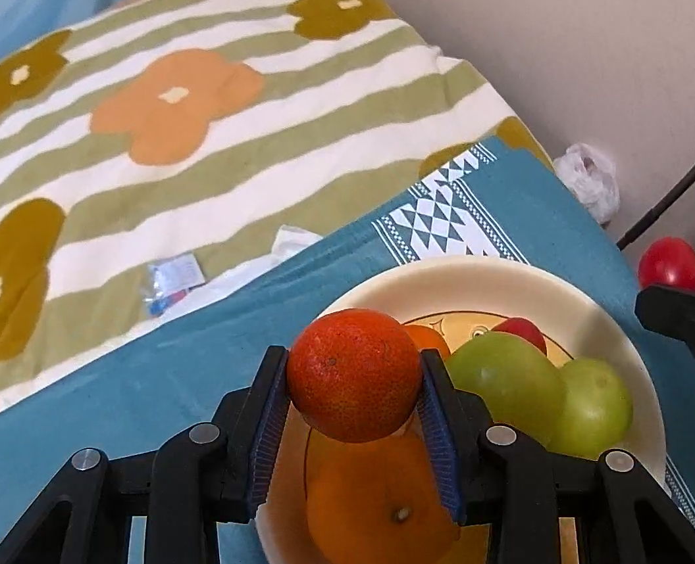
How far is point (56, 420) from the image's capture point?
17.0cm

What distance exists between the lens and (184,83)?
567mm

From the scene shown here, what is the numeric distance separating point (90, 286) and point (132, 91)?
0.36 meters

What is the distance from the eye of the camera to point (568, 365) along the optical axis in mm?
164

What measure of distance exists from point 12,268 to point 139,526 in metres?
0.44

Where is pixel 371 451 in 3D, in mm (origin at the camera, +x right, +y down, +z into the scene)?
(8, 61, 136)

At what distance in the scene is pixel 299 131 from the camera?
1.740 feet

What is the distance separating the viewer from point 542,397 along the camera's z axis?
129 mm

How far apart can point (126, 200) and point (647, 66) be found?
820mm

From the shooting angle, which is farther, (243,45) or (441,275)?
(243,45)

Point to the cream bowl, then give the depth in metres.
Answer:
(495, 281), 0.195 metres

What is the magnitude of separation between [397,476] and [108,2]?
1.41 meters

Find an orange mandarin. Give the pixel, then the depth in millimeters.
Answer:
(355, 384), 99 millimeters

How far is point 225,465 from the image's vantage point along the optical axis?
0.07 metres

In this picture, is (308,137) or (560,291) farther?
(308,137)

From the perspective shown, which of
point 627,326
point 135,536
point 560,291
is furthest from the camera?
point 627,326

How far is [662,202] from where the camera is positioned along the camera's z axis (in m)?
0.43

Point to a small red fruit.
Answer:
(522,331)

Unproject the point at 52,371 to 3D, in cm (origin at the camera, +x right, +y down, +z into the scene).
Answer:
(-31.2, 10.1, 34.1)

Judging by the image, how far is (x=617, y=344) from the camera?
176mm
